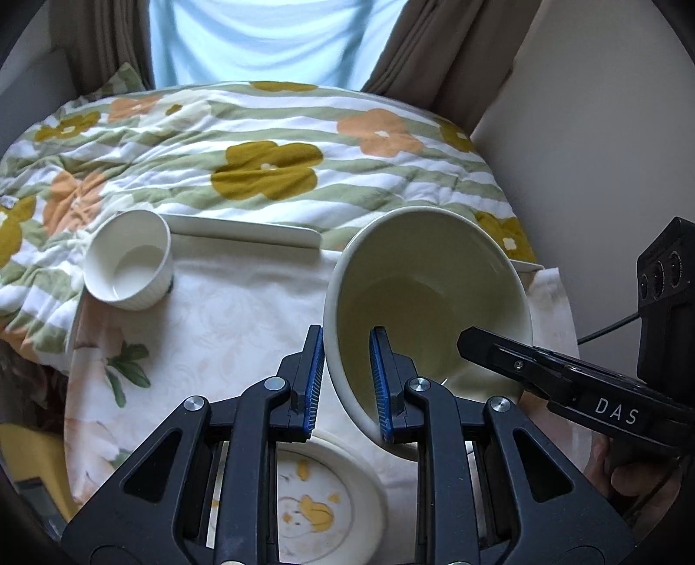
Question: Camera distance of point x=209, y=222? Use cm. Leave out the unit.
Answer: 28.3

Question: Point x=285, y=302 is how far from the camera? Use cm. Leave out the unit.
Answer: 29.5

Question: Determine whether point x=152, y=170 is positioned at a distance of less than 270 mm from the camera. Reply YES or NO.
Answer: NO

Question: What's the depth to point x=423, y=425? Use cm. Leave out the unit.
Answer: 6.6

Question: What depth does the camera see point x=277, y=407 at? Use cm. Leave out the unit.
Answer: 7.2

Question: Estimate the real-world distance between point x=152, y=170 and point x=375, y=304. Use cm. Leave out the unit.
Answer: 73.8

